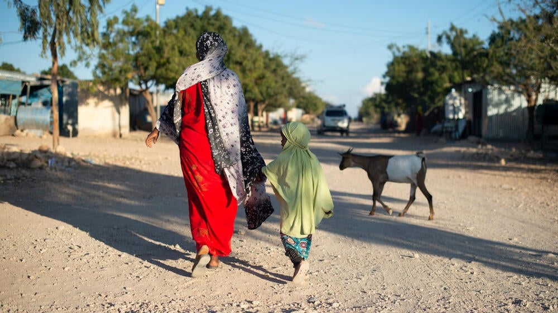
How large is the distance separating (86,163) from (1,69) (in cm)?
1346

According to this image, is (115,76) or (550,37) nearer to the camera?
(550,37)

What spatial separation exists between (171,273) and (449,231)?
3825 millimetres

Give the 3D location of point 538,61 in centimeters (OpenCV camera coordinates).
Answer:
(708, -258, 1495)

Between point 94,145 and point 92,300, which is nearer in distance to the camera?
point 92,300

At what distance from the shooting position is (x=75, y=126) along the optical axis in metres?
27.6

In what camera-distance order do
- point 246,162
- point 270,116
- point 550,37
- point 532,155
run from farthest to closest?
point 270,116, point 532,155, point 550,37, point 246,162

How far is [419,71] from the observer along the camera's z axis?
4297cm

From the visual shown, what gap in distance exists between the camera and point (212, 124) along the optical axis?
4848 mm

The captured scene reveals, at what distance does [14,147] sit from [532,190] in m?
13.3

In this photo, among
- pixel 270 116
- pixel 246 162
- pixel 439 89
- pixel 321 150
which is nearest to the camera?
pixel 246 162

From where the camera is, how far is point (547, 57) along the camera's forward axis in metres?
13.2

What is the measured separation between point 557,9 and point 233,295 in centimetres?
1275

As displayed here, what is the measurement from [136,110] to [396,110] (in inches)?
1686

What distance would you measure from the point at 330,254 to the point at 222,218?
1432 mm

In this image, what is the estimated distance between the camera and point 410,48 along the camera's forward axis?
4578cm

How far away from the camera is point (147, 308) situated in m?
3.95

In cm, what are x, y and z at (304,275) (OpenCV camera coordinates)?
(22, 99, 459)

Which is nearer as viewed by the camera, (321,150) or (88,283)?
(88,283)

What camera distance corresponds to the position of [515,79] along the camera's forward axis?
20094 millimetres

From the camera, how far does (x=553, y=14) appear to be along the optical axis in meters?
13.9

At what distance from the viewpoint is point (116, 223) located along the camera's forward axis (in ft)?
23.3

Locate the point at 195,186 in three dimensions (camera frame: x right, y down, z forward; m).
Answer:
(-0.74, 0.26, 4.80)
